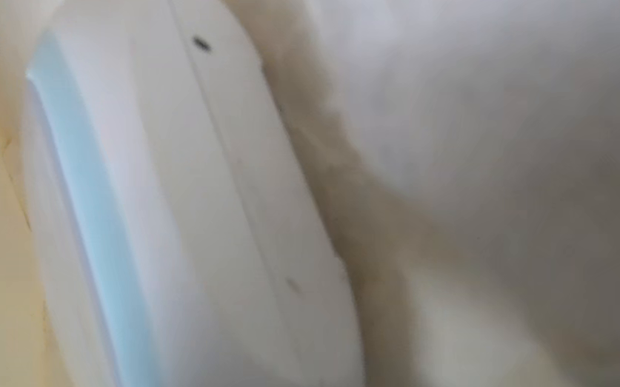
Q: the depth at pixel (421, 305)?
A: 0.075 m, roughly.
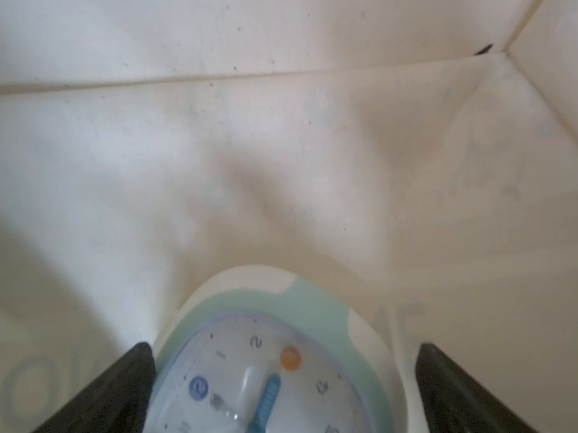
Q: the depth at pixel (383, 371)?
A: 0.090 m, roughly.
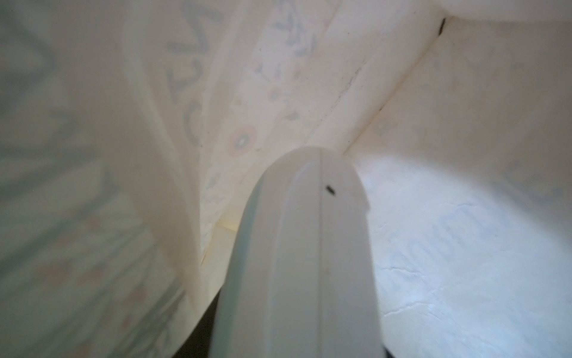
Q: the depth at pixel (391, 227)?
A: 0.233 m, roughly.
